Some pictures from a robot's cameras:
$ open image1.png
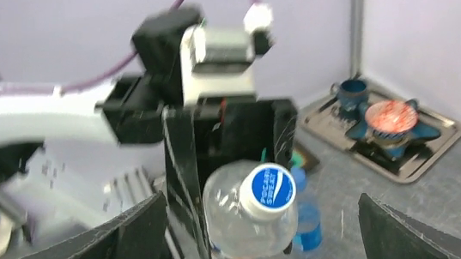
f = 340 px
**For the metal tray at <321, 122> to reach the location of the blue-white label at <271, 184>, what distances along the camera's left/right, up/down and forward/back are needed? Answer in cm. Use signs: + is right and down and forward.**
[-14.7, 10.7, -73.1]

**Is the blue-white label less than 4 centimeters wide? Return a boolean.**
True

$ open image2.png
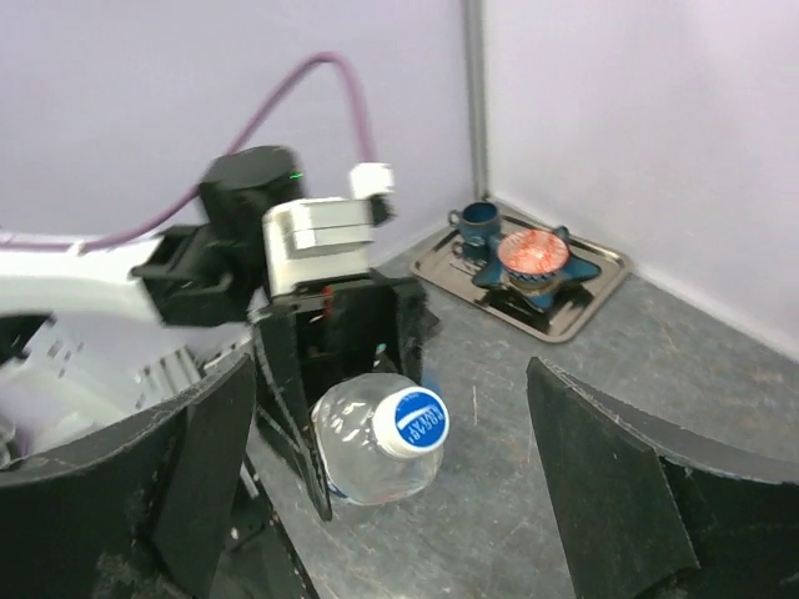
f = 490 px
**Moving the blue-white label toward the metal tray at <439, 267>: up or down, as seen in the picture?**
up

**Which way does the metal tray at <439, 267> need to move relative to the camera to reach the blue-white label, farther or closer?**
closer

